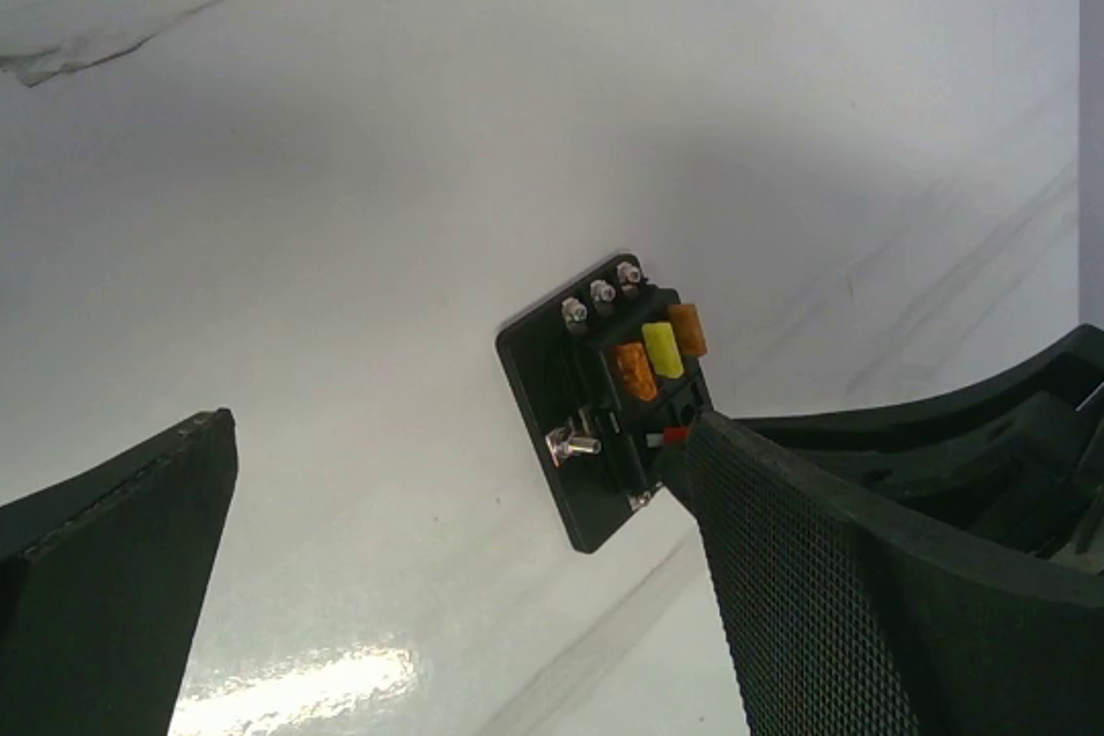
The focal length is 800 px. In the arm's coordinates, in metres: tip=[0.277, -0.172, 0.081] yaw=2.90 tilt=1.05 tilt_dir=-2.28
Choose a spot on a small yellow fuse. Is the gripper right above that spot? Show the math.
Small yellow fuse: at (661, 346)
Spot straight below the gripper: (259, 395)
Offset right in the picture ≈ 0.129 m
Offset up in the picture ≈ 0.012 m
Picture right, in the arm's axes = (cos(yaw), sin(yaw)) = (cos(2.90), sin(2.90)) = (-0.971, 0.239)
Picture up, in the arm's axes = (-sin(yaw), cos(yaw)) = (-0.239, -0.971)
Move = offset right × picture right + offset up × picture up = 0.129 × (-0.971, 0.239) + 0.012 × (-0.239, -0.971) = (-0.128, 0.019) m
Target = tip + move = (0.277, -0.172) + (-0.128, 0.019) = (0.149, -0.153) m
Distance to move = √((-0.128)² + 0.019²) = 0.129 m
Lined up (within 0.02 m)? 0.129 ≥ 0.02, so no
